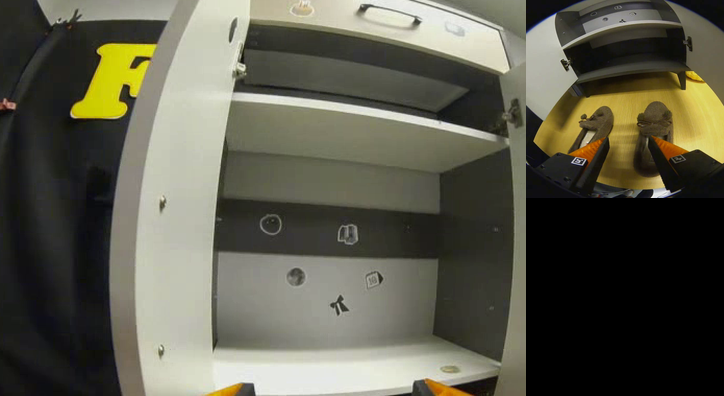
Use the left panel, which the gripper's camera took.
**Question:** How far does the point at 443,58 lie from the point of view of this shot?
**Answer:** 50.2 cm

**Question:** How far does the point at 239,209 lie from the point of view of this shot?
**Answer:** 69.5 cm

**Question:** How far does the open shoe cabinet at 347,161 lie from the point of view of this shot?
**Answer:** 72.3 cm

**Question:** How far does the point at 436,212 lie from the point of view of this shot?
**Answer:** 70.7 cm

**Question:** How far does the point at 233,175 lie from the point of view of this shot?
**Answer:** 71.0 cm

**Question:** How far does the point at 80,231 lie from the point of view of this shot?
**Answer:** 83.9 cm

